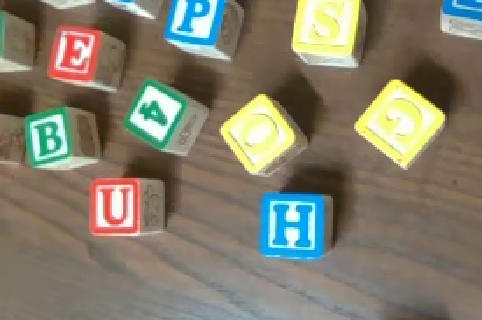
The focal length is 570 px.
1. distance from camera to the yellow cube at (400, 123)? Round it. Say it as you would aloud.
Ten inches.
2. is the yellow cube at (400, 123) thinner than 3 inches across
Yes.
